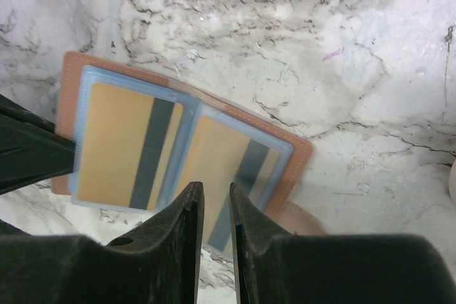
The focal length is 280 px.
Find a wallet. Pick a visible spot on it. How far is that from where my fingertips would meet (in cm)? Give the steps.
Where the fingertips would meet: at (215, 189), depth ≈ 14.9 cm
Wallet: at (161, 136), depth ≈ 17.8 cm
Ahead = object depth − fingertip depth = 17.8 − 14.9 = 2.9 cm
Right of the fingertips ≈ -3.6 cm
Down from the fingertips ≈ -3.0 cm
Total distance = √(ahead² + right² + down²) = √(2.9² + (-3.6)² + (-3.0)²) = 5.5 cm
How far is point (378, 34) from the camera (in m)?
0.135
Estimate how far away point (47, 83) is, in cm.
22.1
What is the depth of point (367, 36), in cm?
13.7
